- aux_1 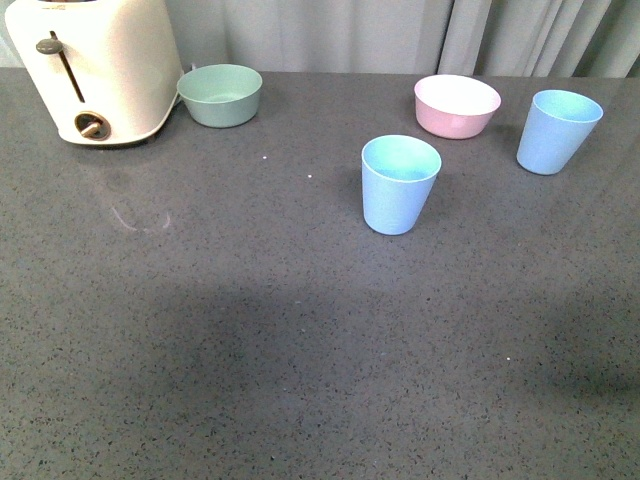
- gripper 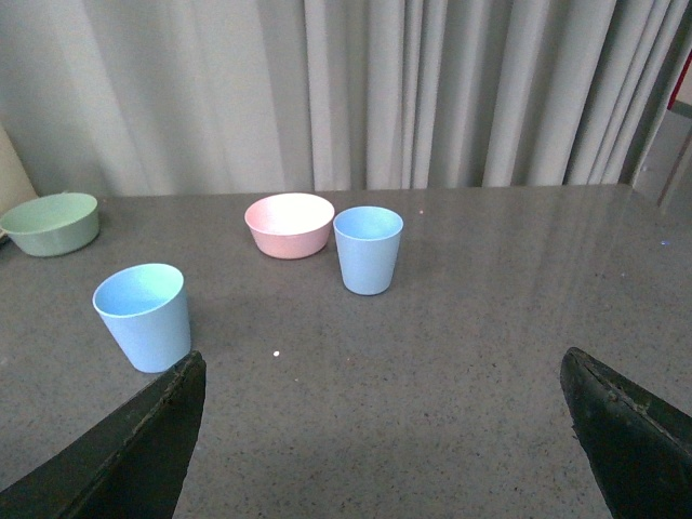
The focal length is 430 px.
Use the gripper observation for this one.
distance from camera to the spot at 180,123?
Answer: 692 millimetres.
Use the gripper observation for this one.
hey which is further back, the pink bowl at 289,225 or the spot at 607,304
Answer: The pink bowl at 289,225.
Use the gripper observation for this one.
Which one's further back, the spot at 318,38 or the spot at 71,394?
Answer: The spot at 318,38.
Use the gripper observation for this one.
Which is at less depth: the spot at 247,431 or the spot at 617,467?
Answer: The spot at 617,467.
